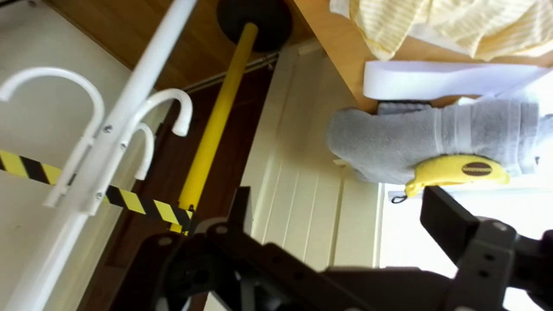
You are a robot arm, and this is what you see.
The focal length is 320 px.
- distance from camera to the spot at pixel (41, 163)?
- 0.81 m
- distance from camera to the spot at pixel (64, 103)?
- 1.68 m
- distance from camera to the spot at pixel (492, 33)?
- 0.44 m
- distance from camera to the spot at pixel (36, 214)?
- 1.51 m
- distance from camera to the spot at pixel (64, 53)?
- 1.73 m
